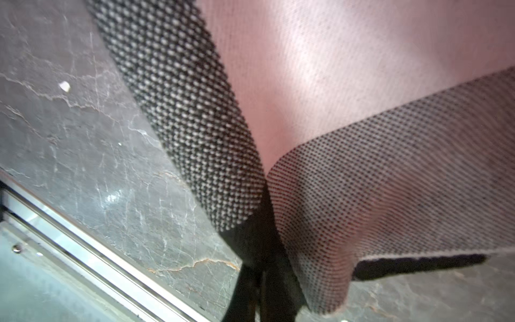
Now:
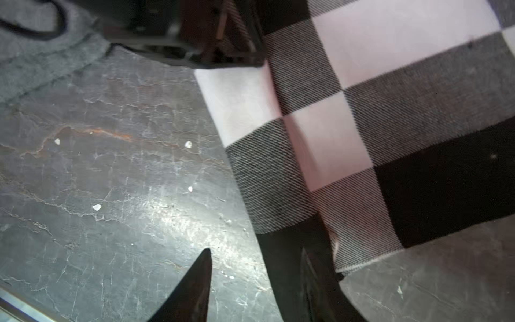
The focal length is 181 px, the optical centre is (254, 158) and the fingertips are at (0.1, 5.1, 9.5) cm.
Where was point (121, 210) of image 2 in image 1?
[95, 92]
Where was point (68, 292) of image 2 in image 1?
[67, 192]
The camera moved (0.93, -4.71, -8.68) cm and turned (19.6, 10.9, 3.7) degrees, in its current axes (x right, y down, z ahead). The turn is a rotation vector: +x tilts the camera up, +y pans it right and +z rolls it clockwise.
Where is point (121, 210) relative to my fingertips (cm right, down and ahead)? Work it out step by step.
Match in image 1: (95, 92)
Lens distortion: small
Without the rotation = (95, 92) rotated by (-19.6, -10.9, -3.7) degrees = (32, 163)
Disparity in x = 32 - 121 = -89 px
Pixels from centre = 32 - 254 = -222 px
Depth = (focal length * move right - pixels from centre * move ahead) / disparity = (181 * 0.93 - (-222) * (-8.68)) / (-89) = (168.33 - 1926.96) / (-89) = -1758.63 / (-89) = 19.8 cm
Right of the camera ≈ -14.6 cm
Down from the camera ≈ 5.3 cm
Offset = (right, down, depth) - fingertips = (-14.6, 5.3, 19.8) - (0.1, 5.1, 9.5) = (-14.7, 0.2, 10.3) cm
Is that point where the fingertips would close? no
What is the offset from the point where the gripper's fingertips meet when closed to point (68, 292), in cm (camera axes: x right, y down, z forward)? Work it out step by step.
Match in image 1: (67, 192)
Lens distortion: small
Without the rotation = (67, 192) rotated by (-19.6, -10.9, -3.7) degrees = (-66, 308)
Disparity in x = -66 - 68 = -134 px
Pixels from centre = -66 - 254 = -320 px
Depth = (focal length * move right - pixels from centre * move ahead) / disparity = (181 * 0.93 - (-320) * (-8.68)) / (-134) = (168.33 - 2777.6) / (-134) = -2609.27 / (-134) = 19.5 cm
Right of the camera ≈ -20.1 cm
Down from the camera ≈ 13.5 cm
Offset = (right, down, depth) - fingertips = (-20.1, 13.5, 19.5) - (0.1, 5.1, 9.5) = (-20.2, 8.4, 10.0) cm
Is that point where the fingertips would close? no
